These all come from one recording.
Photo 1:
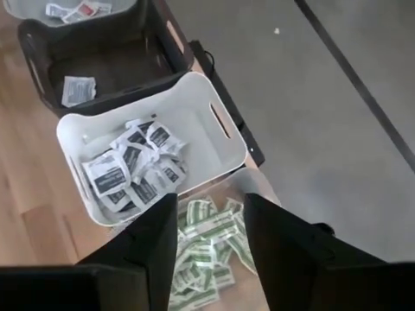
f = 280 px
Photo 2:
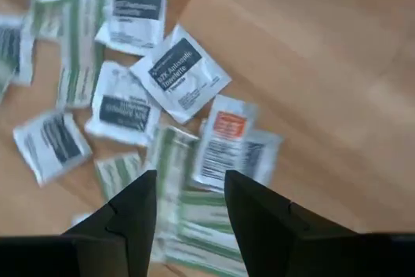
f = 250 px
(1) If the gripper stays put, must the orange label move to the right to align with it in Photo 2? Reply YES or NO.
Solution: NO
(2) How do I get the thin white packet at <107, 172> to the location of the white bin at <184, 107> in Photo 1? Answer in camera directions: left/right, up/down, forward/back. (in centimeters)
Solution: 9.5 right, 9.4 up and 6.8 forward
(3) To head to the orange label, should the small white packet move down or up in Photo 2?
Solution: down
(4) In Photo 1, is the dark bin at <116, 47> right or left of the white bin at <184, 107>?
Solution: left
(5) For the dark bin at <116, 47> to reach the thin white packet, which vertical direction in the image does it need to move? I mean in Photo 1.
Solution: down
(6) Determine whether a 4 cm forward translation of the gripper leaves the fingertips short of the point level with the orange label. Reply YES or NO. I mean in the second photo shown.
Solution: YES
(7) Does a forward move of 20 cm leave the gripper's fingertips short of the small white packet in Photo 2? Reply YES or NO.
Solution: NO
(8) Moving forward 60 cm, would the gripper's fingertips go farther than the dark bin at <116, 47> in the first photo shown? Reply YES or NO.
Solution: YES
